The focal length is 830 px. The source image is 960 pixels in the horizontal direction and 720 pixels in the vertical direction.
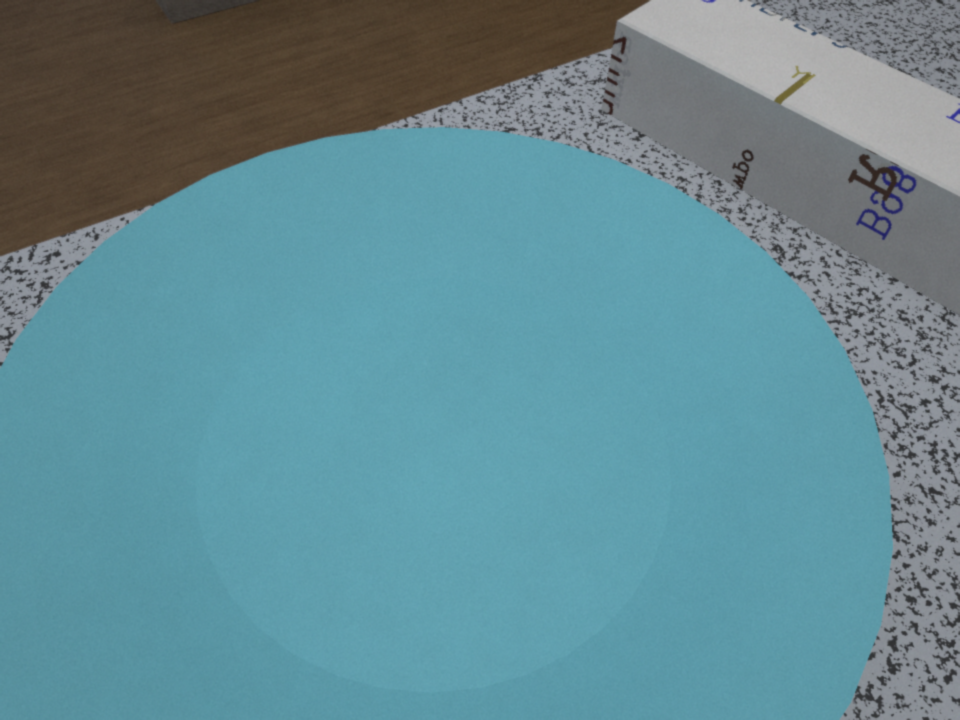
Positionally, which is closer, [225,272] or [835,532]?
[835,532]

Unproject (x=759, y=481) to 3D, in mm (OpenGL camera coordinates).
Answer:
(65, -28, -193)

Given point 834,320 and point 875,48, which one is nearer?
point 834,320

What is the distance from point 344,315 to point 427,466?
0.175ft

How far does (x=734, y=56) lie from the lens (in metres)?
0.257

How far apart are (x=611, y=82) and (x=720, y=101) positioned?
0.140 feet

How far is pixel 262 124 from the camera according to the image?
1410 mm

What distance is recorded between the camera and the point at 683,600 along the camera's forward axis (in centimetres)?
17.9

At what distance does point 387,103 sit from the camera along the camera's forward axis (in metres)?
1.457

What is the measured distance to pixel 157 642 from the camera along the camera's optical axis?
0.549 feet

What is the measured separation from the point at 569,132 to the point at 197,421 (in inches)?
6.34

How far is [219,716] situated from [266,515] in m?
0.047

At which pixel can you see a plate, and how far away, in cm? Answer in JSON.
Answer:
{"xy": [435, 454], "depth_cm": 20.4}

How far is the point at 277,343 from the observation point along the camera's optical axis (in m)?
0.223

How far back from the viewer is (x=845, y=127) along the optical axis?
0.237 meters

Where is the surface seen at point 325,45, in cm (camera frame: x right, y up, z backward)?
(-29.0, 59.0, -155.8)

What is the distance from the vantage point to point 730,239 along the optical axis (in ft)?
0.742

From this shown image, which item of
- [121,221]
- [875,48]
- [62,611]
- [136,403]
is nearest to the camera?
[62,611]
